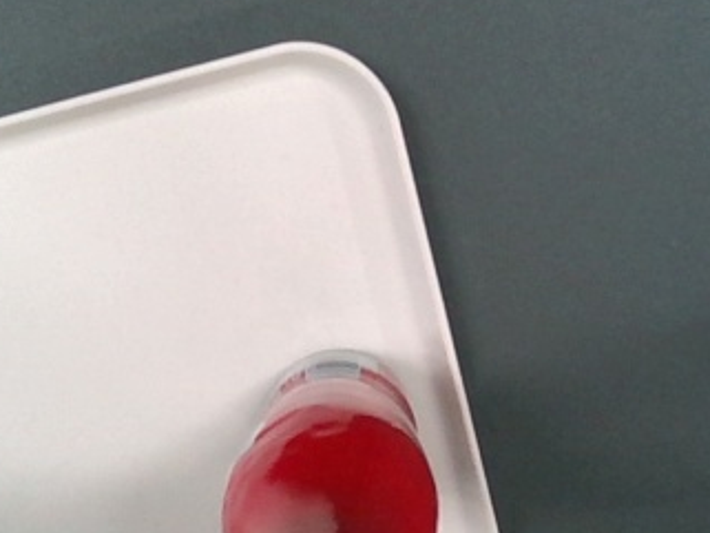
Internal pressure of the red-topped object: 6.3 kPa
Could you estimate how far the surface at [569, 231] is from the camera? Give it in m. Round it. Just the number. 0.31
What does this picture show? It shows a rounded object with a shiny red top and a clear or whitish lower part, near the rounded corner of a white tray on a dark grey-green surface.
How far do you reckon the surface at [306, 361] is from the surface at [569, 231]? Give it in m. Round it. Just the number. 0.10
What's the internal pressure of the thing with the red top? 6.3 kPa
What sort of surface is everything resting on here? A white tray with a raised rim sits on a plain, dark grey-green surface.
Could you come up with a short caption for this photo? A red-topped object near the corner of a white tray.
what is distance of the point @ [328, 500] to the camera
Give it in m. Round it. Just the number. 0.17
